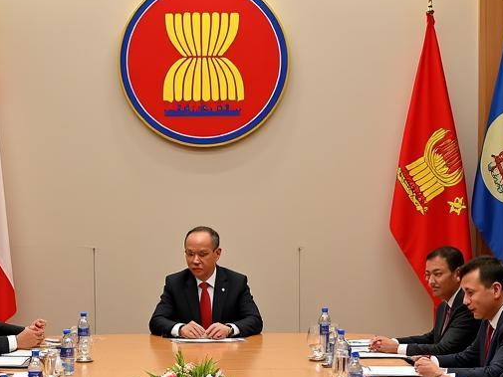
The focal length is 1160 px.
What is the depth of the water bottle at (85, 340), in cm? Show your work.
Endpoints: (83, 311), (84, 363)
Actual size ≈ 27.8 cm
Size in the image = √((84 − 83)² + (363 − 311)²) = 52 px
Depth = focal length × actual size ÷ size in the image = 1160 × 27.8 ÷ 52 = 620.2 cm
